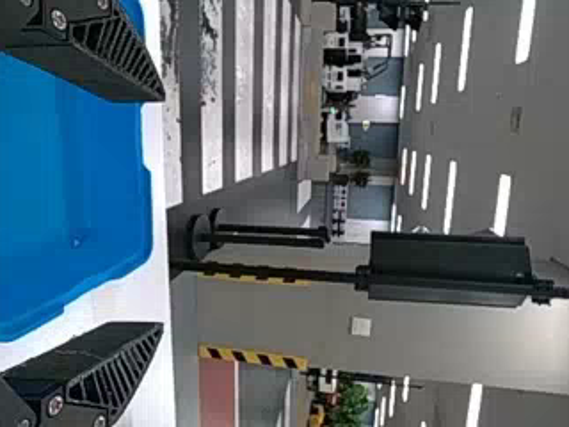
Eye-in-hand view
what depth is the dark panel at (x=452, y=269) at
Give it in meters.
1.70 m
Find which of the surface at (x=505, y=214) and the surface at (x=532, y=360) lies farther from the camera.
the surface at (x=505, y=214)
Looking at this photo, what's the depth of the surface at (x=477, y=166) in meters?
5.12 m
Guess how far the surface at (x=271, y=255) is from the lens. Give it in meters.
2.91 m
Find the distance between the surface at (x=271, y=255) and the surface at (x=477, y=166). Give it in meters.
3.65 m
